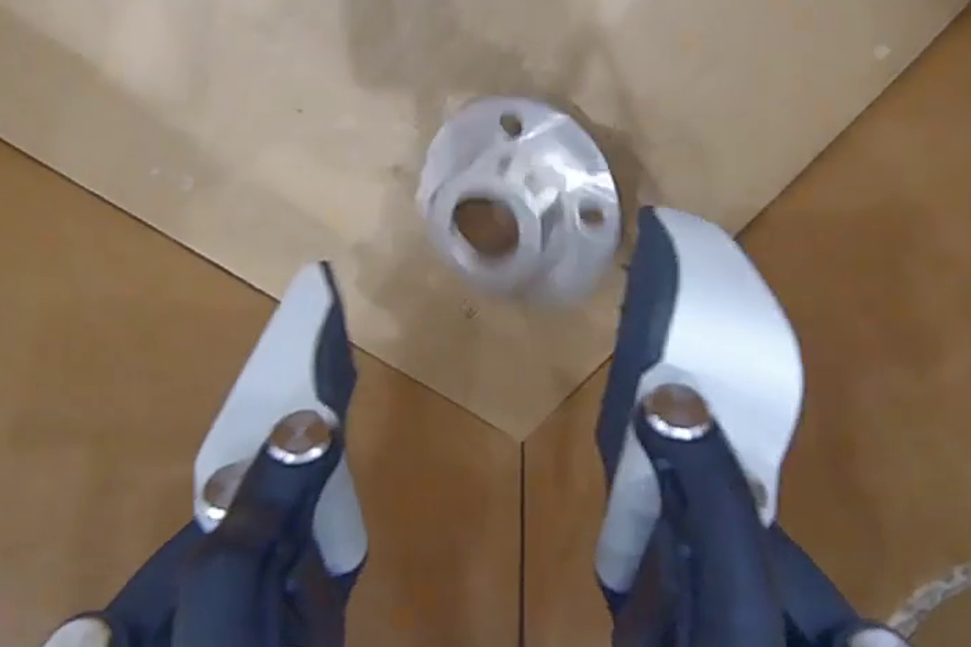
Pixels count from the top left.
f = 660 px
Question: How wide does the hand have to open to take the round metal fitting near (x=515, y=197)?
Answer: approx. 0.059 m

